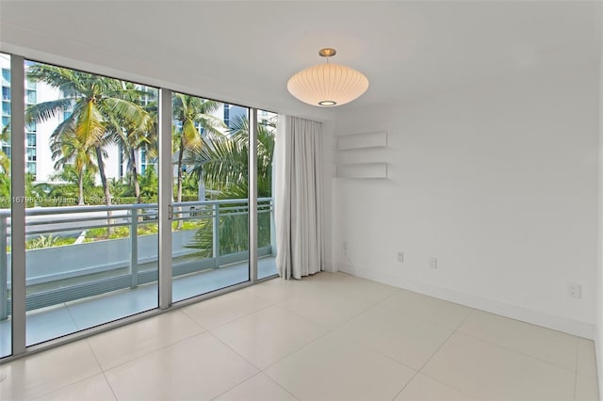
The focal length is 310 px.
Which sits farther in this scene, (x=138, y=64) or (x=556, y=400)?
(x=138, y=64)

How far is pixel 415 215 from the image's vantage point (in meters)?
3.67

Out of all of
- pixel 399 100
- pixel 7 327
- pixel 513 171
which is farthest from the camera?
pixel 399 100

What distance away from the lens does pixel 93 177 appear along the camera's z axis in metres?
2.66

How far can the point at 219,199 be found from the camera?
3637mm

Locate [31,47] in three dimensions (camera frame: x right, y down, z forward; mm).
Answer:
(-1821, -1033, 2090)

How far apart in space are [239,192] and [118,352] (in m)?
2.06

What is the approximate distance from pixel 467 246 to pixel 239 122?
2.92m

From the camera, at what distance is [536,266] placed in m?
2.86

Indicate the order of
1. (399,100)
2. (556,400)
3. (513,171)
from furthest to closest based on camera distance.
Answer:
(399,100) → (513,171) → (556,400)

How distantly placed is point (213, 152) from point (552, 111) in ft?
10.8

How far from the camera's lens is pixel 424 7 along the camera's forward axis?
70.7 inches

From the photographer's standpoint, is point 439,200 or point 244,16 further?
point 439,200

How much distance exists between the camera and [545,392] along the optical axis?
1.94 m

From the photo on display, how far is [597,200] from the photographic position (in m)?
2.52

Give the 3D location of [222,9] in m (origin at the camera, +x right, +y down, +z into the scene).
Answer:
(-0.47, -1.14, 1.86)

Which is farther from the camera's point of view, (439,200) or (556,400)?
(439,200)

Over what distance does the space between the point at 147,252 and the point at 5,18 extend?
2078mm

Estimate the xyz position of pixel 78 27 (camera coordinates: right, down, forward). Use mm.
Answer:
(-1488, -1154, 2068)

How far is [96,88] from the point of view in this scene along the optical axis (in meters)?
2.64

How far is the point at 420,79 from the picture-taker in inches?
118

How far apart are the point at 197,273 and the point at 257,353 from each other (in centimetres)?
158

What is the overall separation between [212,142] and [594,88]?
354cm
